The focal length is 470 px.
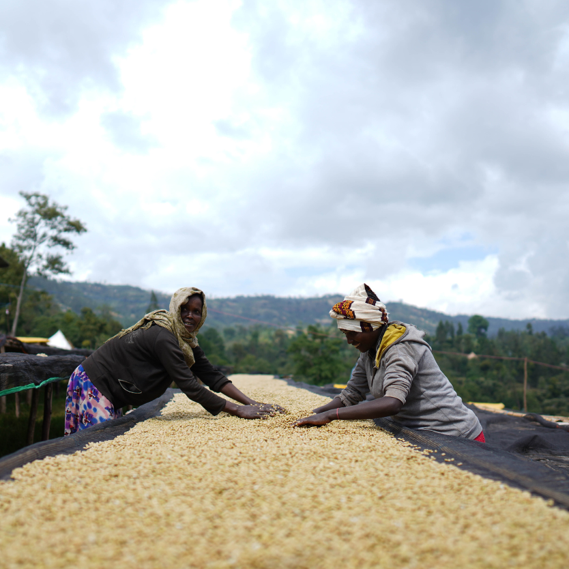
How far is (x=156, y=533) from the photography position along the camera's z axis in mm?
1314

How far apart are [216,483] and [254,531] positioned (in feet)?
1.41

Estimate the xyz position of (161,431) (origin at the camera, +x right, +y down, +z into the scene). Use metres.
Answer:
(-0.75, 0.90, 2.87)

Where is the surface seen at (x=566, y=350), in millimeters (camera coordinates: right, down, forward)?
(26527, 6250, 45639)

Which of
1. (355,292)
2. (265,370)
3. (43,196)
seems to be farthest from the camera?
(265,370)

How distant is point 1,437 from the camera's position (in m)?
5.51

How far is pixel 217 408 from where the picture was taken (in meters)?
3.09

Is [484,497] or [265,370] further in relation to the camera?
[265,370]

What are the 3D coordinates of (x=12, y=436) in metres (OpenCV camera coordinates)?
(-3.27, 1.83, 5.61)

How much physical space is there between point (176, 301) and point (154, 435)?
857 mm

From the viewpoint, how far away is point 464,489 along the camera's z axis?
1.71 m

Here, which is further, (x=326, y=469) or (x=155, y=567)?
(x=326, y=469)

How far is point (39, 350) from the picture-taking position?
26.1 ft

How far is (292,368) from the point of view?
37.8 meters

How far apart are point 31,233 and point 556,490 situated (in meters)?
26.8

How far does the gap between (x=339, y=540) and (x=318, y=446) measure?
1.05m

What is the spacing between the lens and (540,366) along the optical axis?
38.2 metres

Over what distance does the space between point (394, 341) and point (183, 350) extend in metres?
1.36

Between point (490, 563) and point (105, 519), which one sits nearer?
point (490, 563)

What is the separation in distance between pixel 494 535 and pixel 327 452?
3.19ft

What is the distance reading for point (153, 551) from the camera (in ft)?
3.93

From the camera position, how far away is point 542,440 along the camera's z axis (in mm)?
3705

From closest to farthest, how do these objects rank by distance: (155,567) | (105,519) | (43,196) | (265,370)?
(155,567) < (105,519) < (43,196) < (265,370)
